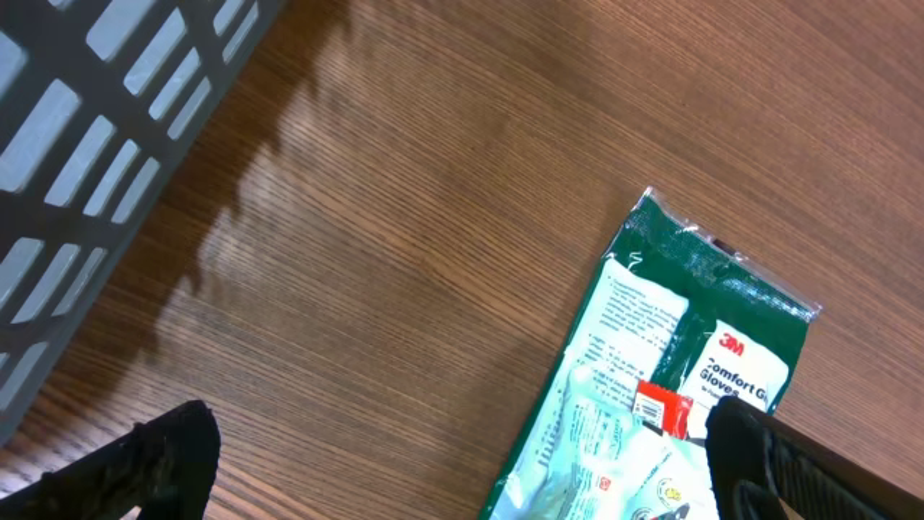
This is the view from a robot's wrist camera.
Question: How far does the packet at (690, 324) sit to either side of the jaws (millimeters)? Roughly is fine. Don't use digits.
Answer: Right by one hundred twenty-eight millimetres

